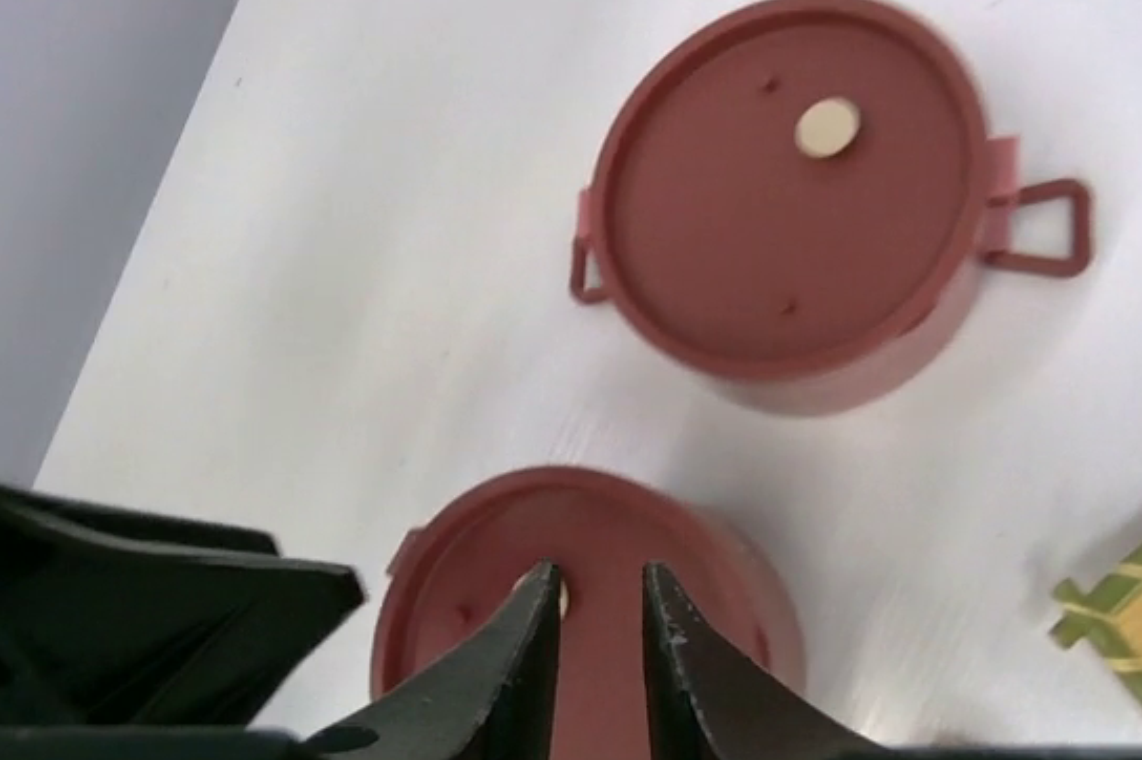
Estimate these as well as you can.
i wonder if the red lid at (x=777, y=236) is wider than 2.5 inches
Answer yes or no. Yes
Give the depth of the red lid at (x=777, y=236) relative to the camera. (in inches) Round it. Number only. 12
